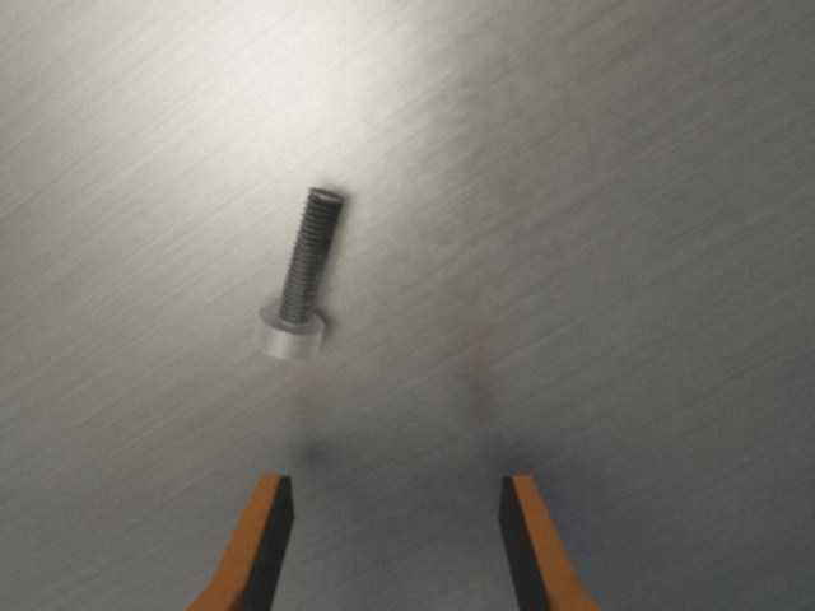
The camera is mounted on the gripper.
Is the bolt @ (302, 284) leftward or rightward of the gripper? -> left
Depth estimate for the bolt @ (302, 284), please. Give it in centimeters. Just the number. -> 10.5
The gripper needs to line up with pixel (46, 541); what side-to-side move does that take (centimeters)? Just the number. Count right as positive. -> -10.2
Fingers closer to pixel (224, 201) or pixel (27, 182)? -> pixel (224, 201)
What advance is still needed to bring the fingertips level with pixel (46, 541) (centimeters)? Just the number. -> 1.6
